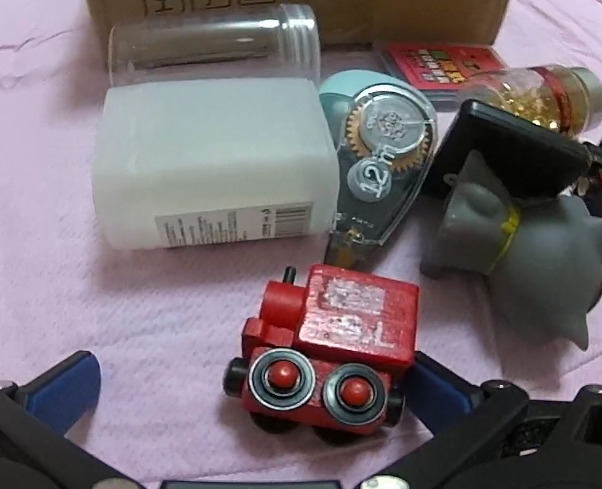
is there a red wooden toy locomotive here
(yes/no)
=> Yes.
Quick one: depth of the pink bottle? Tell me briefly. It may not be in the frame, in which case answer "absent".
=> absent
